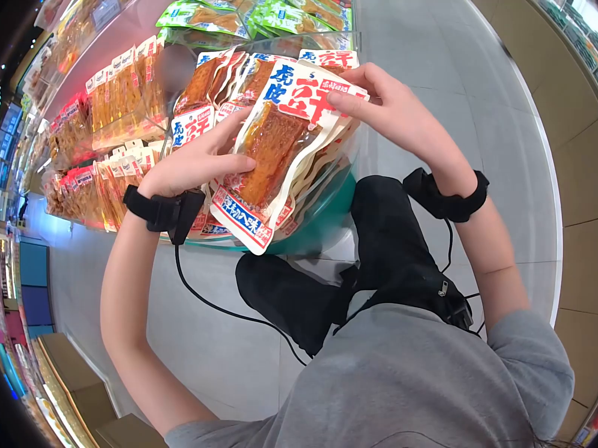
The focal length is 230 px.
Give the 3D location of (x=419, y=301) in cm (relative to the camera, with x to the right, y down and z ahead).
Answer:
(20.9, 14.0, 35.0)

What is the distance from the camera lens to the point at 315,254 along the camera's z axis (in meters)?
0.846

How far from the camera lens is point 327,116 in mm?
182

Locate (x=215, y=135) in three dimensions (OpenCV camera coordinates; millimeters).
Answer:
(-84, -85, 203)

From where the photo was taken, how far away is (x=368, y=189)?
55.8cm

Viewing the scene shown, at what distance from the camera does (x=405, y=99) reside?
15.4 centimetres

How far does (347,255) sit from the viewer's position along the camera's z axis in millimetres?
812

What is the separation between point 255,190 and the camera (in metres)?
0.219

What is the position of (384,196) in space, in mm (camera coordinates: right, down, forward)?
(202, -65, 519)

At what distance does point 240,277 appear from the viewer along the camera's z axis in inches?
23.91

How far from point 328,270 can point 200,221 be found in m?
0.589

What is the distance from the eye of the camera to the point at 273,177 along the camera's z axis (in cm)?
21.3

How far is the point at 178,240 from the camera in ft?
0.835

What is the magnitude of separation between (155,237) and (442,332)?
327 mm

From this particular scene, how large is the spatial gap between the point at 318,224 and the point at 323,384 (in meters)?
0.495
